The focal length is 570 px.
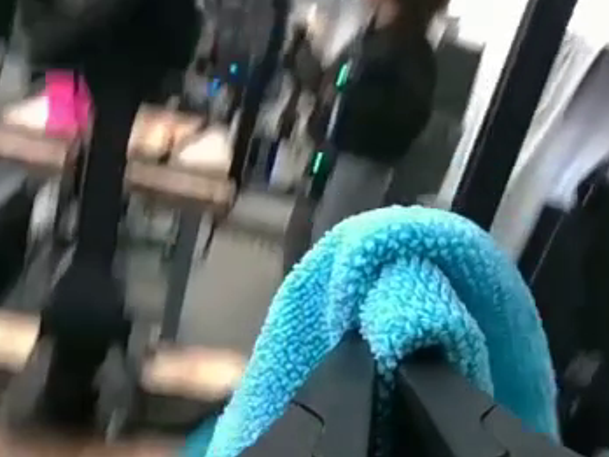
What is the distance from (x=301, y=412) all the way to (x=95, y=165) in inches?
21.40

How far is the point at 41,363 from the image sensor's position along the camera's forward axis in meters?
0.645

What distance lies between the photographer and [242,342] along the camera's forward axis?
256.7 cm

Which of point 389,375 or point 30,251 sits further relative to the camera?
point 30,251

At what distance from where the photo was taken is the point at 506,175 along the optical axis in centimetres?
54.8

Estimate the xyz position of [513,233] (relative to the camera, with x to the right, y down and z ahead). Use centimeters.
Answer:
(137.2, 3.6, 365.8)

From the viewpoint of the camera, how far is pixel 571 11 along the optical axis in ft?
1.660

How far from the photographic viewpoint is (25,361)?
0.660 metres

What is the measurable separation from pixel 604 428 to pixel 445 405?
0.743m

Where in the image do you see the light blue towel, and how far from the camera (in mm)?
(405,284), 102 mm

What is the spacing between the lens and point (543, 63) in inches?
20.47

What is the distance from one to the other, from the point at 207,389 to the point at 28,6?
53.8 centimetres

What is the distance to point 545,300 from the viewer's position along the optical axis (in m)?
3.114

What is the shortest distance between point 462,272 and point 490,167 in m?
0.468

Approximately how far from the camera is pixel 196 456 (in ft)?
1.918

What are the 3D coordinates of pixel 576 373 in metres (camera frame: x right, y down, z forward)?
(0.343, 0.183, 0.687)

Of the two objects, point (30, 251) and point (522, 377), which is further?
point (30, 251)

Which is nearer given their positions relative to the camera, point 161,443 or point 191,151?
point 161,443
